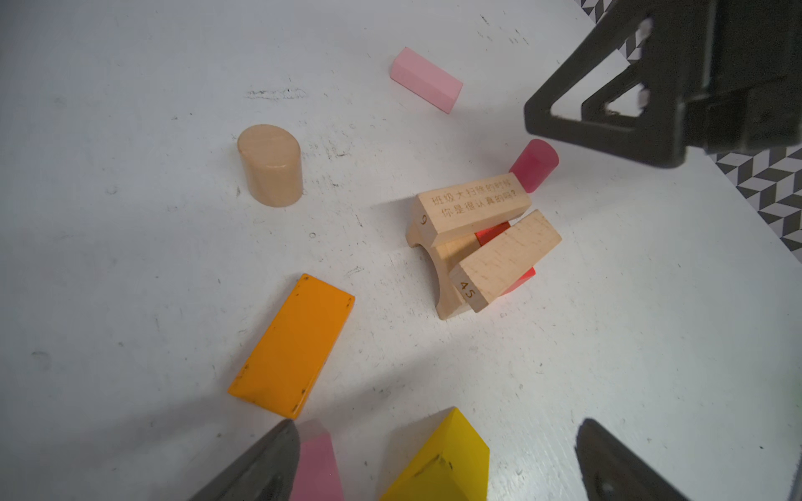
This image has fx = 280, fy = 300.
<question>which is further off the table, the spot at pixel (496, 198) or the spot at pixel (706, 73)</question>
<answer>The spot at pixel (706, 73).</answer>
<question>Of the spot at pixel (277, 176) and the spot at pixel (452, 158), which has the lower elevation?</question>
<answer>The spot at pixel (452, 158).</answer>
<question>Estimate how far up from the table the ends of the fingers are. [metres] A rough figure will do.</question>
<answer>0.05 m.</answer>
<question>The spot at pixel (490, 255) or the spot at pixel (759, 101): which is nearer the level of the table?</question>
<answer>The spot at pixel (490, 255).</answer>
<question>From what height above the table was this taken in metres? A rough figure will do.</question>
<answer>0.15 m.</answer>
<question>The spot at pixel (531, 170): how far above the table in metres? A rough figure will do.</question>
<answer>0.02 m.</answer>
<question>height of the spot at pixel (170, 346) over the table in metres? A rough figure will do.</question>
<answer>0.00 m.</answer>
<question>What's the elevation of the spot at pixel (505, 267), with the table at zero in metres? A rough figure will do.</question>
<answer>0.04 m.</answer>
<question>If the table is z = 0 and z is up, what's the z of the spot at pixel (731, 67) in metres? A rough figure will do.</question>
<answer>0.14 m.</answer>
